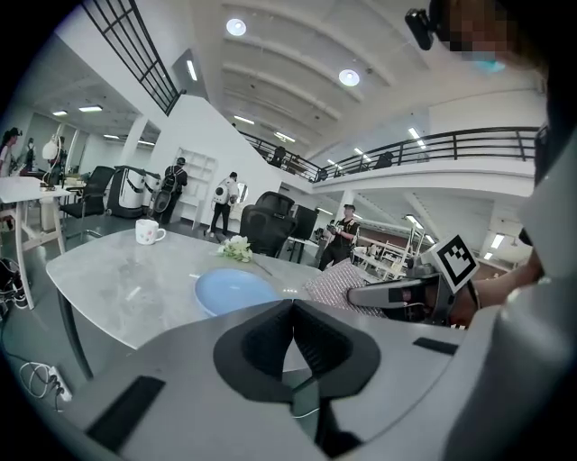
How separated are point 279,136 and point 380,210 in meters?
5.005

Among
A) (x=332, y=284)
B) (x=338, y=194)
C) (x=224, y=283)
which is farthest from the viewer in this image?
(x=338, y=194)

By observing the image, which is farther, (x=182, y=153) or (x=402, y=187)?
(x=182, y=153)

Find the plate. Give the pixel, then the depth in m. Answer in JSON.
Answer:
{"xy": [233, 292], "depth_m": 0.407}

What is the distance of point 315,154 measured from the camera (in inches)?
202.83

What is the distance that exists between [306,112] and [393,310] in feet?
20.691

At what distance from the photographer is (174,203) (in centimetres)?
269.9

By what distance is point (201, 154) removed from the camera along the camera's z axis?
9.769 ft

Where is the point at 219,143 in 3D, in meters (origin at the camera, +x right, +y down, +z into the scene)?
(-1.982, -2.481, 3.092)

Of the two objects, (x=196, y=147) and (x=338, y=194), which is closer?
(x=196, y=147)

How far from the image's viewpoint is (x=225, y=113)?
13.381ft

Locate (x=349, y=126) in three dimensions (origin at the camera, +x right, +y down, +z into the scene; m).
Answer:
(1.996, -3.718, 3.793)

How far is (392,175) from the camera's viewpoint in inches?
95.43

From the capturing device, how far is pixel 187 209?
3.120m

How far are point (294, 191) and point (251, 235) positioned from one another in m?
4.579

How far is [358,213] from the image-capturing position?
489.6 centimetres

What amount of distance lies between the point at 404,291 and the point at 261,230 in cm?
105.1

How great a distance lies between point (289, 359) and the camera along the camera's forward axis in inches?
9.39
